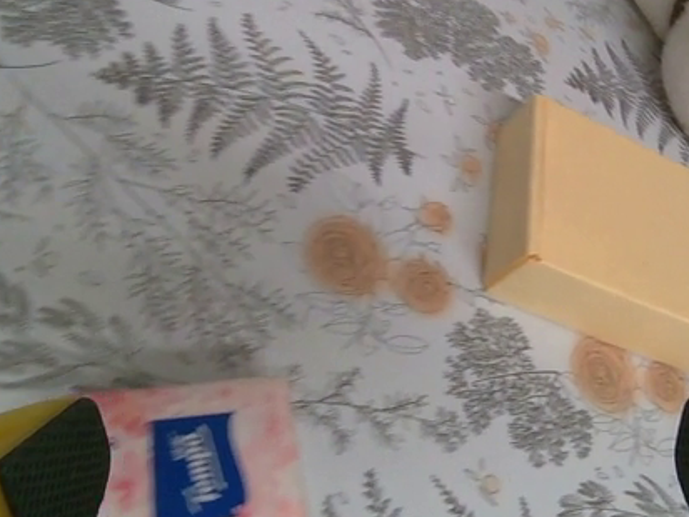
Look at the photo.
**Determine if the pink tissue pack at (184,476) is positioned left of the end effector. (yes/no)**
yes

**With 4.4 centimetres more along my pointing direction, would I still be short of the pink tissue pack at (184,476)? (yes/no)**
yes

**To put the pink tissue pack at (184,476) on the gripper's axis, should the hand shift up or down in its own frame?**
down

